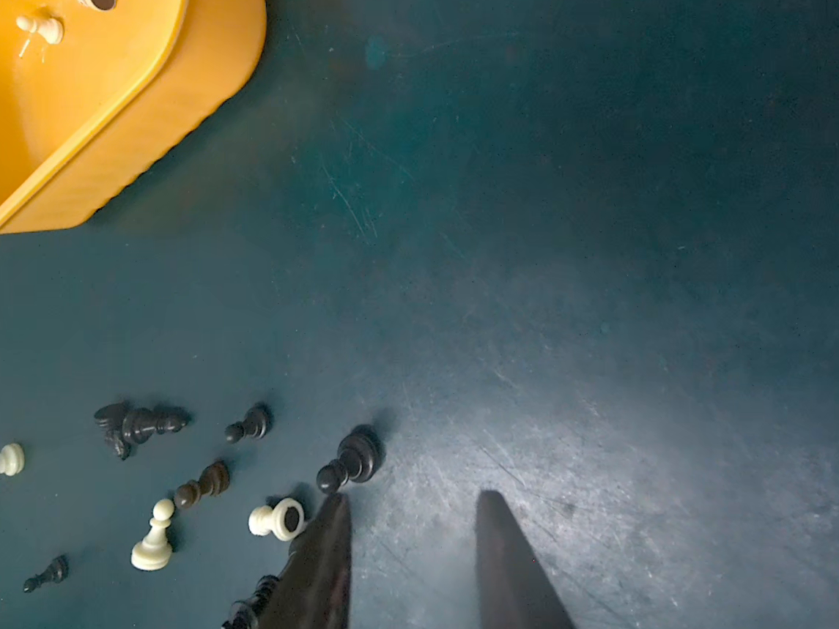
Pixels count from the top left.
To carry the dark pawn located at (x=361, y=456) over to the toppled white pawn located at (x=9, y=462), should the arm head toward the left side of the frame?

yes

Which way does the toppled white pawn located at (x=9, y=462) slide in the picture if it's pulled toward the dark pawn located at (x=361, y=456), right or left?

right

